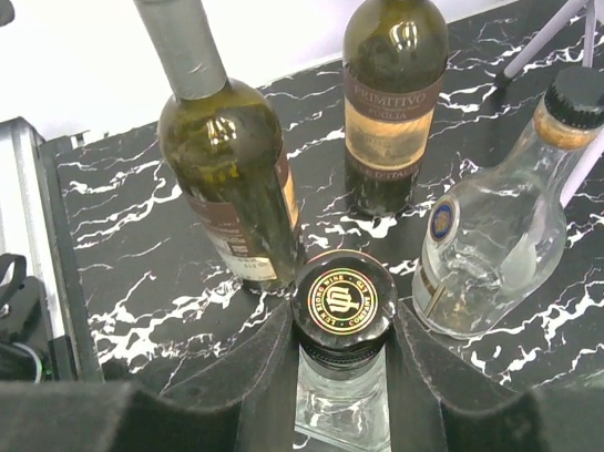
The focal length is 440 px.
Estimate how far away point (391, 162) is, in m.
0.357
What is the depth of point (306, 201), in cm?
45.6
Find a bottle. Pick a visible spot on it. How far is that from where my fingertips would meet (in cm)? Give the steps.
Where the fingertips would meet: pixel (345, 311), depth ≈ 14.9 cm
Bottle: pixel (219, 132), depth ≈ 23.0 cm
Forward = object depth − fingertip depth = 23.0 − 14.9 = 8.1 cm
Right of the fingertips ≈ -6.7 cm
Down from the fingertips ≈ -8.4 cm
Total distance = √(forward² + right² + down²) = √(8.1² + (-6.7)² + (-8.4)²) = 13.5 cm
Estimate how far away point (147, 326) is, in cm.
39.7
